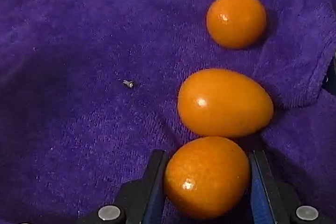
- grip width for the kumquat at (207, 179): 33 mm
